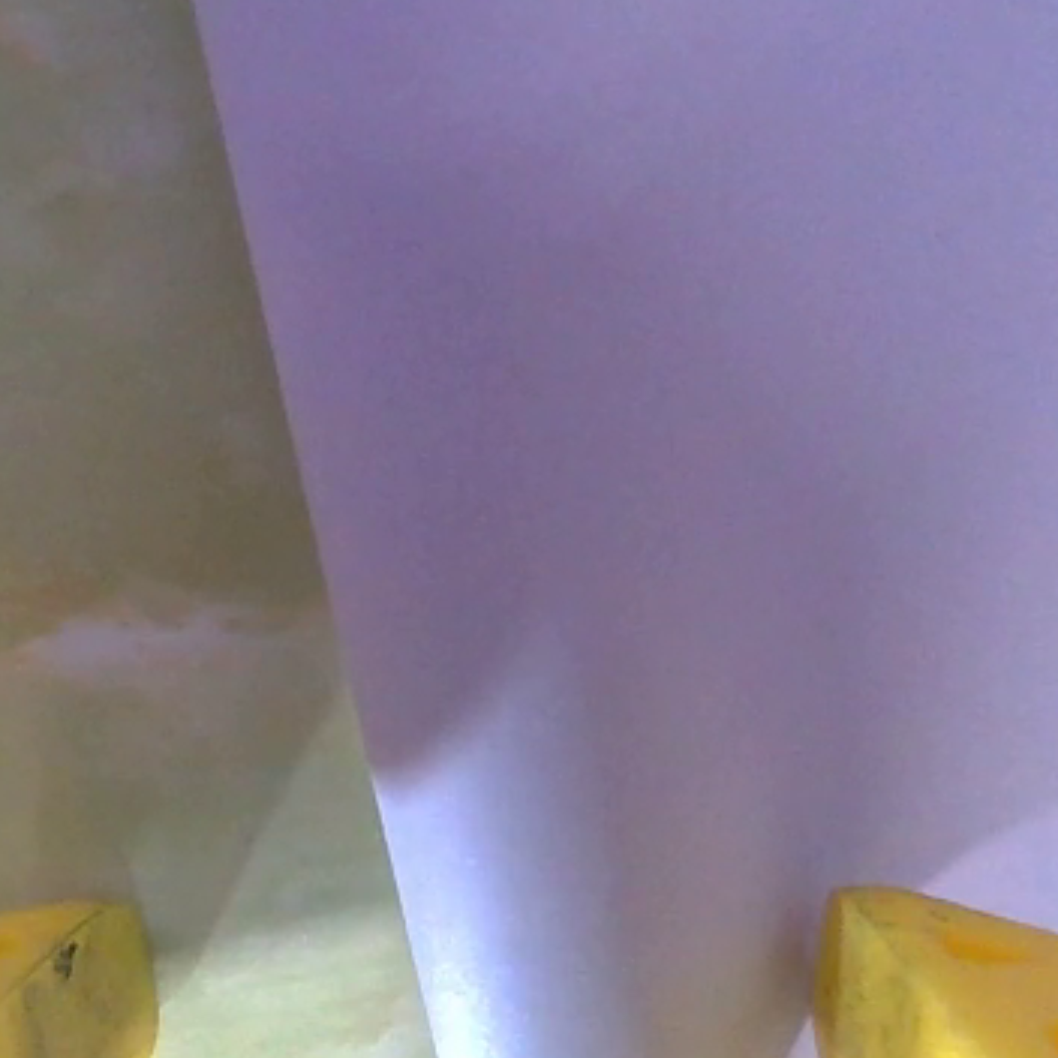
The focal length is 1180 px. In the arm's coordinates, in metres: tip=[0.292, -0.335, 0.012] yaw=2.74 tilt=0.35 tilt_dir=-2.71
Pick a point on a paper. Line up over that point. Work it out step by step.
Paper: pixel (810, 214)
Where the gripper would land: (467, 870)
Gap right in the picture: about 0.024 m
Gap up in the picture: about 0.051 m
Picture right, in the arm's axes = (cos(yaw), sin(yaw)) = (cos(2.74), sin(2.74)) = (-0.920, 0.391)
Picture up, in the arm's axes = (-sin(yaw), cos(yaw)) = (-0.391, -0.920)
Move = gap right * picture right + gap up * picture up = 0.024 * (-0.920, 0.391) + 0.051 * (-0.391, -0.920) = (-0.042, -0.038) m
Target = tip + move = (0.292, -0.335) + (-0.042, -0.038) = (0.250, -0.373) m
Distance to move = sqrt((-0.042)^2 + (-0.038)^2) = 0.057 m
Lined up to begin with (within 0.02 m)? 0.057 >= 0.02, so no
